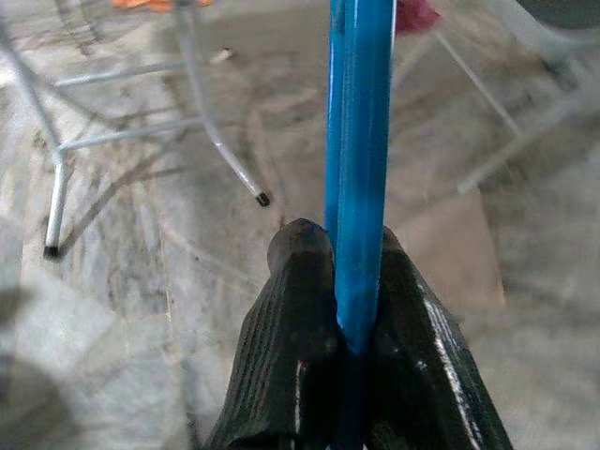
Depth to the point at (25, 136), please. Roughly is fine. 1.04m, roughly.
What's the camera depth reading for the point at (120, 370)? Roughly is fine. It's about 0.76m away.
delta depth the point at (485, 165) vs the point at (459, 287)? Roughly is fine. Looks like 0.15m.
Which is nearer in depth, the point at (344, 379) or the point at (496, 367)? The point at (344, 379), it seems.
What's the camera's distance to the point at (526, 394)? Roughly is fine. Somewhere near 0.76m.
